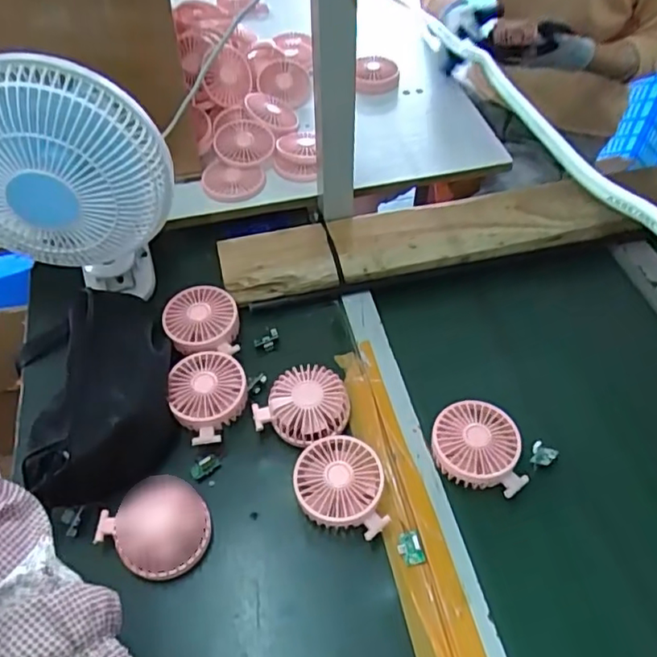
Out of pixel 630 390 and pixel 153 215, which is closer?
pixel 153 215

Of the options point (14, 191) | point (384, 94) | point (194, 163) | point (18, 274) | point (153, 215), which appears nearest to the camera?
point (14, 191)

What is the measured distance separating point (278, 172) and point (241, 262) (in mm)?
194

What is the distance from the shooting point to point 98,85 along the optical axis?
522 mm

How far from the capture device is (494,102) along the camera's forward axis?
132.3 cm

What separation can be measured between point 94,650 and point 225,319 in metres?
0.443

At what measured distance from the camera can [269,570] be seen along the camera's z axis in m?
0.573

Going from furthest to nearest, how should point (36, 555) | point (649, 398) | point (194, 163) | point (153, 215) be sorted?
point (194, 163)
point (649, 398)
point (153, 215)
point (36, 555)

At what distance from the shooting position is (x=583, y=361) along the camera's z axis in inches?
27.73

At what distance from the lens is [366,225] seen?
31.41 inches

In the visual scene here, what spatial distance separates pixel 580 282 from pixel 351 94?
1.267ft

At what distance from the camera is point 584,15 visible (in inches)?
45.03

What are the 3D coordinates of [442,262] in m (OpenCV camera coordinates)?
(0.154, -0.089, 0.794)

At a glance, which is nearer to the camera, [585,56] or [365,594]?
[365,594]

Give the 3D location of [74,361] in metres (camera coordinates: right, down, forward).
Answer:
(-0.258, 0.034, 0.598)

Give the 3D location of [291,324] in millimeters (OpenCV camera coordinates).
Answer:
(-49, -6, 762)

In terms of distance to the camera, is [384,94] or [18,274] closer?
[384,94]

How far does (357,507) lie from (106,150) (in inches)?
16.20

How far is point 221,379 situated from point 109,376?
122 mm

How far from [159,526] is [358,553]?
0.198m

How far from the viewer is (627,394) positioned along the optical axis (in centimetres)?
66.9

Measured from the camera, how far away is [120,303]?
728 mm

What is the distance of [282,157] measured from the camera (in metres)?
0.879
